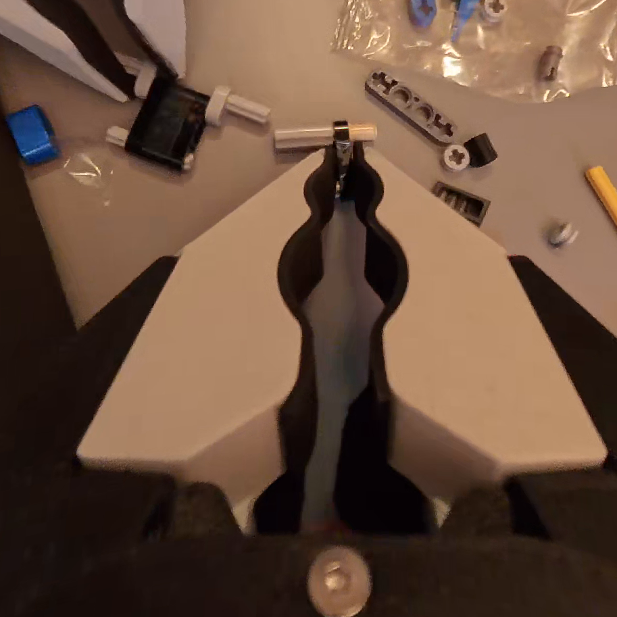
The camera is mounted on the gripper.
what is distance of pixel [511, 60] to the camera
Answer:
14.8cm
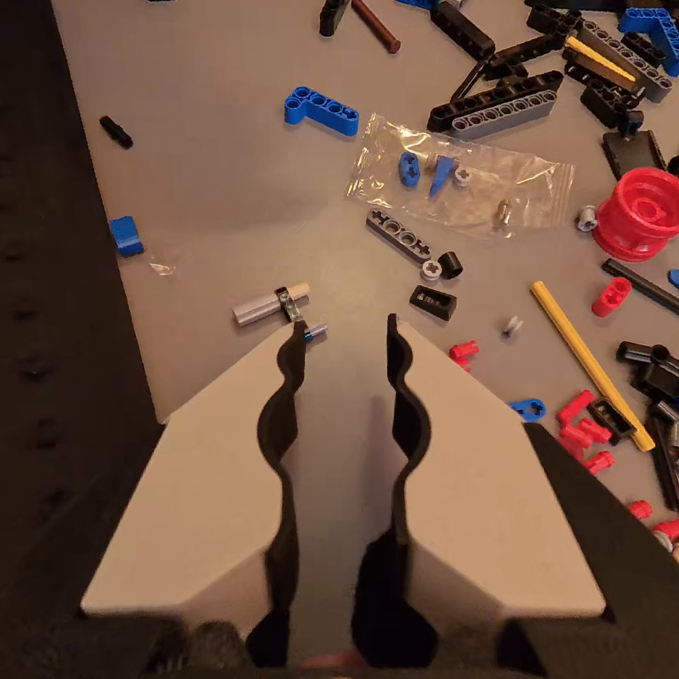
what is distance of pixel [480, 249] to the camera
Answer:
19.7cm
